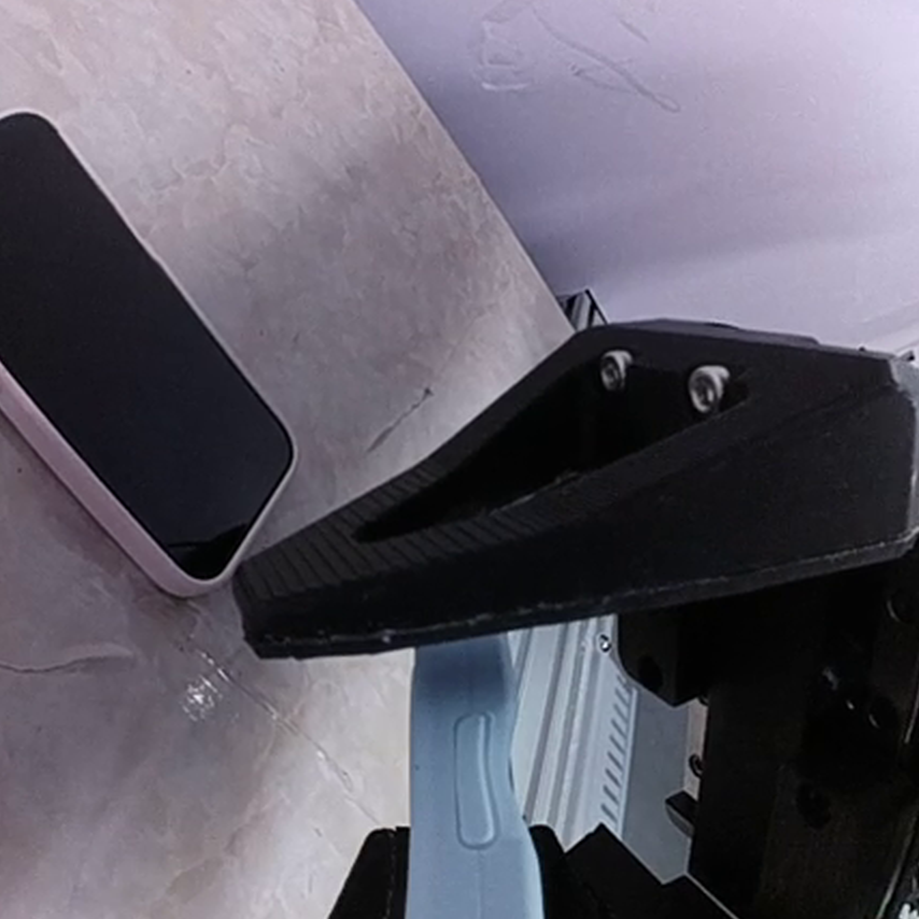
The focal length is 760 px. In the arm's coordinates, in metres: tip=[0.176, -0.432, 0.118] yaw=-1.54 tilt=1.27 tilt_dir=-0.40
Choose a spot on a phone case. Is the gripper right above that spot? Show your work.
Phone case: pixel (18, 405)
Where the gripper would land: (75, 863)
Error right in the image: about -0.047 m
Error up in the image: about 0.102 m
Image right, in the arm's axes = (cos(yaw), sin(yaw)) = (cos(-1.54), sin(-1.54)) = (0.031, -1.000)
Image up, in the arm's axes = (-sin(yaw), cos(yaw)) = (1.000, 0.031)
Move = error right * image right + error up * image up = -0.047 * (0.031, -1.000) + 0.102 * (1.000, 0.031) = (0.101, 0.050) m
Goal = tip + move = (0.176, -0.432) + (0.101, 0.050) = (0.277, -0.382) m
Length of the move = sqrt(0.101^2 + 0.050^2) = 0.113 m
Lined up (within 0.02 m)? 0.113 >= 0.02, so no
